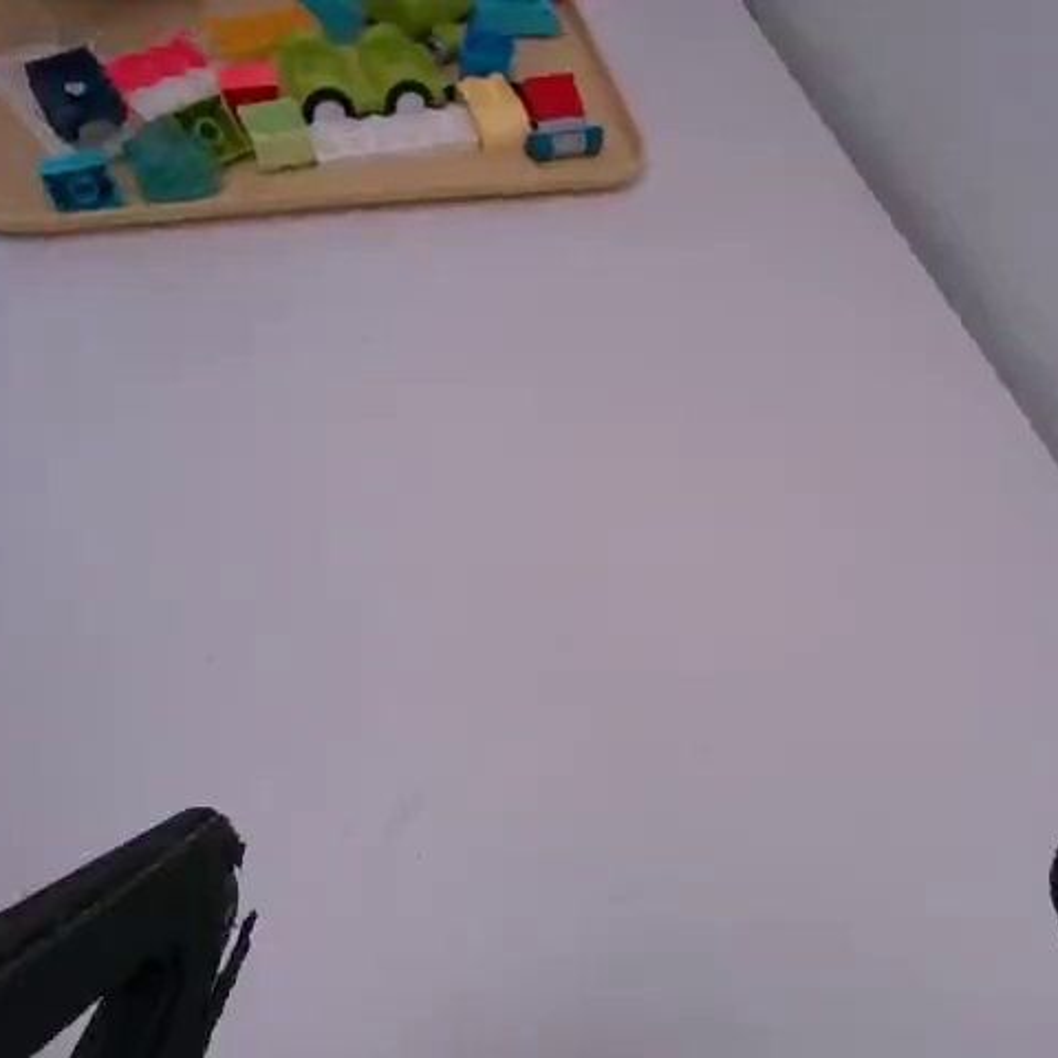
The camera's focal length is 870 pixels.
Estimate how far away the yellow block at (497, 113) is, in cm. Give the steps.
True span ≈ 4.8 cm
Endpoints: (481, 78), (513, 148)
Span in pixels = sqrt((513 - 481)^2 + (148 - 78)^2) = 77 px
Depth = focal length * true span / span in pixels = 870 * 4.8 / 77 = 54.2 cm
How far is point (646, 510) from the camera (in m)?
0.42
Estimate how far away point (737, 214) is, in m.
0.55
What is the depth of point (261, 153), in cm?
47.8
